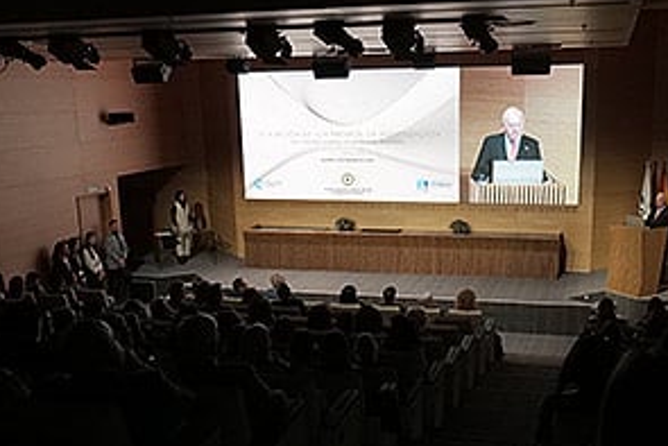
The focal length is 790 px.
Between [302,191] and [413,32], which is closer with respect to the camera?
[413,32]

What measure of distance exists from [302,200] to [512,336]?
5.08m

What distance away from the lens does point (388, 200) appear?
14416mm

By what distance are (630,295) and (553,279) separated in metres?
1.51

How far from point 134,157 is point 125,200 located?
5.84 feet

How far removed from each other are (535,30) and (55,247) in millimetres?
8307

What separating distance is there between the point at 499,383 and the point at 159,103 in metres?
9.27

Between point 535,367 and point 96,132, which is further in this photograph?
point 96,132

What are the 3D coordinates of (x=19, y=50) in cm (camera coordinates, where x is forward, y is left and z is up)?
(759, 286, 156)

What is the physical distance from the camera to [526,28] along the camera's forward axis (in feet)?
22.8

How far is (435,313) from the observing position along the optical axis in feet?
33.9

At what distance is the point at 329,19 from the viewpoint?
6.13m

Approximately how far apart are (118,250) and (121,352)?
10197 mm

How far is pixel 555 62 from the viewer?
1313 cm

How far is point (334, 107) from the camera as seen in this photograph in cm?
1455

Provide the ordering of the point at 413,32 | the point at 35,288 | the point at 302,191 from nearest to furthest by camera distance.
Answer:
the point at 413,32, the point at 35,288, the point at 302,191

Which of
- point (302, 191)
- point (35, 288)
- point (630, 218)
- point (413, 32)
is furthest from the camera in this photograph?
point (302, 191)

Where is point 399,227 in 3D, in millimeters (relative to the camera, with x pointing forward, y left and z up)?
(14420, -1211, -86)

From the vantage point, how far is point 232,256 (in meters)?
15.7

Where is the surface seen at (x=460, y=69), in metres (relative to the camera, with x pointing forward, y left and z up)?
(13.78, -2.21, 2.65)

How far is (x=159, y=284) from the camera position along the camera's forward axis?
1414 cm

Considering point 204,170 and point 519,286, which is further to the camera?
point 204,170

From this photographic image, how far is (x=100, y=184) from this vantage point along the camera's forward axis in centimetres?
1363
